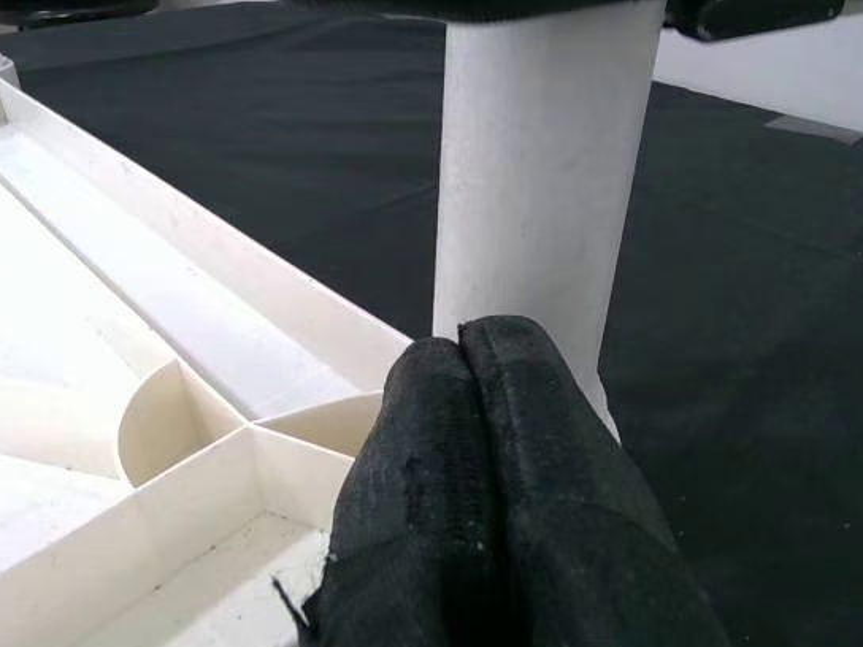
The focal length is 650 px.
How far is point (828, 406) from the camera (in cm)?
20.7
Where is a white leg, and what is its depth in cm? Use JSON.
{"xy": [548, 92], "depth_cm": 9.2}
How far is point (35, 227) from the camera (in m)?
0.28
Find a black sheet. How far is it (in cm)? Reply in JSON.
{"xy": [765, 352], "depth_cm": 23.1}
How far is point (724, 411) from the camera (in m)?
0.20
